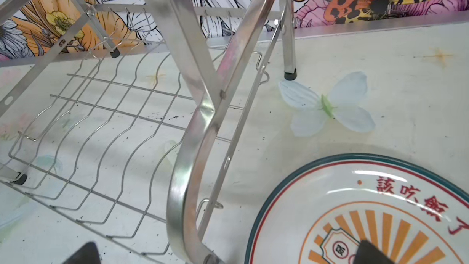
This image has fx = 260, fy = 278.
**Question:** With the painted plate at (x=349, y=198) as reference, answer right or left: where is the rack at (x=117, y=195) in the image?
**Answer:** left

**Question:** If the gripper were moved 16 cm forward, would its fingertips stop short of the painted plate at (x=349, y=198)? (yes/no)
**Answer:** no

